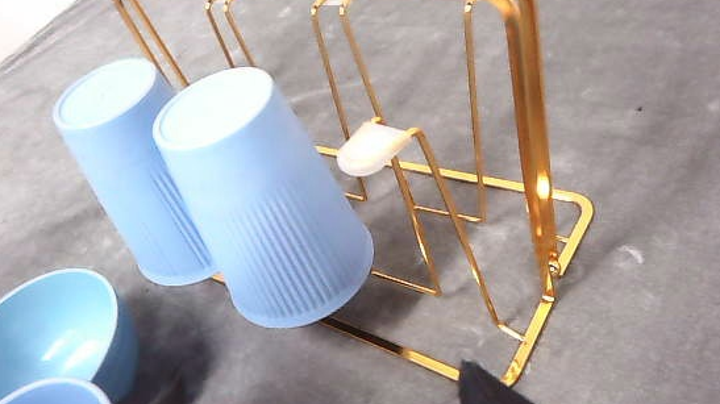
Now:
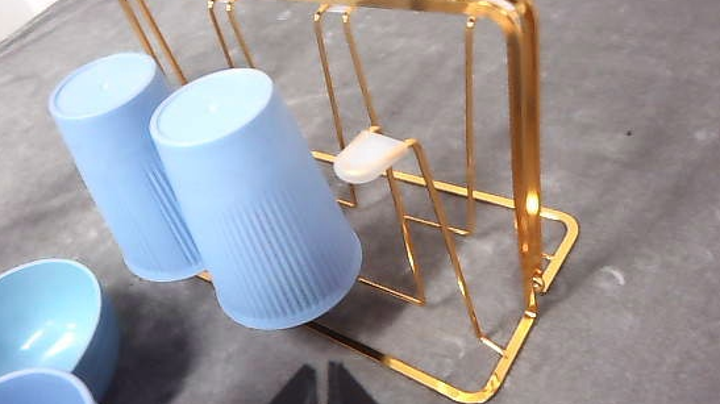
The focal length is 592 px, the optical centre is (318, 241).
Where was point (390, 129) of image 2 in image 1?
[396, 120]
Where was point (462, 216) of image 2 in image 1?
[473, 203]
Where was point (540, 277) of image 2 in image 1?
[556, 260]
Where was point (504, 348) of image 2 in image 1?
[523, 334]
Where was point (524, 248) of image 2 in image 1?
[538, 231]
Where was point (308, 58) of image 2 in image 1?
[310, 54]
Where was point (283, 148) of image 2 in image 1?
[287, 145]
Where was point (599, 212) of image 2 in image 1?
[613, 191]
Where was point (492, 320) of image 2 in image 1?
[510, 306]
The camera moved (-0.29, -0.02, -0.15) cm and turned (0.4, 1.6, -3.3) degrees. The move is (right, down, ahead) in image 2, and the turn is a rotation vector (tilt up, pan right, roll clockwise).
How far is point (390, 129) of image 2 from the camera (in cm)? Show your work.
Same point in image 1: (396, 120)
Lens distortion: small
Without the rotation = (396, 120) rotated by (-0.4, -1.6, 3.3) degrees = (386, 129)
Parallax in x = 386 - 390 = -4 px, too small to triangulate
Depth by eye: about 44.3 cm
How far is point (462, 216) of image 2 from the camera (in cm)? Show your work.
Same point in image 1: (473, 203)
Lens distortion: small
Without the rotation = (473, 203) rotated by (-0.4, -1.6, 3.3) degrees = (457, 216)
Parallax in x = 457 - 462 = -5 px, too small to triangulate
Depth by eye: about 36.5 cm
